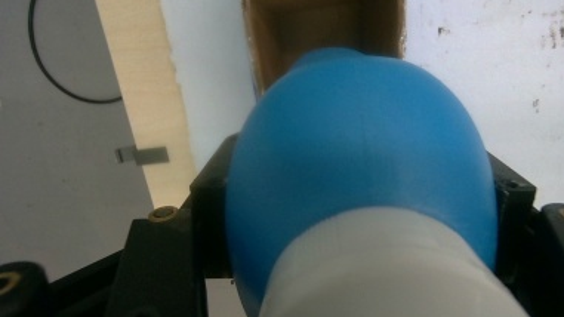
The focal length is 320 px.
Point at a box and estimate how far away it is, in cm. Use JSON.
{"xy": [296, 22], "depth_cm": 35.3}
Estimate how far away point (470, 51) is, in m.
0.361
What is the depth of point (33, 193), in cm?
116.0
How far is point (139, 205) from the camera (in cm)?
116.1
